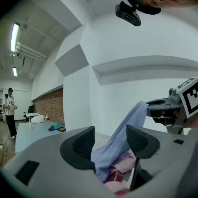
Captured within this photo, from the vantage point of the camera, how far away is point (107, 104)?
0.587 m

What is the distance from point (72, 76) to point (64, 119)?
490 millimetres

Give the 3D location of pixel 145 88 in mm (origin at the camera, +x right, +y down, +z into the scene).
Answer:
(409, -100, 412)

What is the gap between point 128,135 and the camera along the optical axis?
74 millimetres

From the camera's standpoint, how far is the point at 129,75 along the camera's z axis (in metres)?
0.489

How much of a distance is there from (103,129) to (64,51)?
919 mm

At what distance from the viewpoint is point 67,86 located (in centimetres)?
62.9

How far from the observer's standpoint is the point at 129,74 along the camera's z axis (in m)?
0.493

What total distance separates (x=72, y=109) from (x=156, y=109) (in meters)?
0.624

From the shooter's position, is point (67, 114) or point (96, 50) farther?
point (67, 114)

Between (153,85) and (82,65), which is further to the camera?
(82,65)

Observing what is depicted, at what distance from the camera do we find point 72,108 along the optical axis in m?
0.567

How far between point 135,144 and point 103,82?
0.616 m

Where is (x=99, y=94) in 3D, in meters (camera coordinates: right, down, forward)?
(0.010, -0.043, 0.616)

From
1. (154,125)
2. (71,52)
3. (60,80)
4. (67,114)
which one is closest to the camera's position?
(154,125)

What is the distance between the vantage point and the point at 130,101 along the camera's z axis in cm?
47.9

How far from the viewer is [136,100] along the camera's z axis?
0.447 m
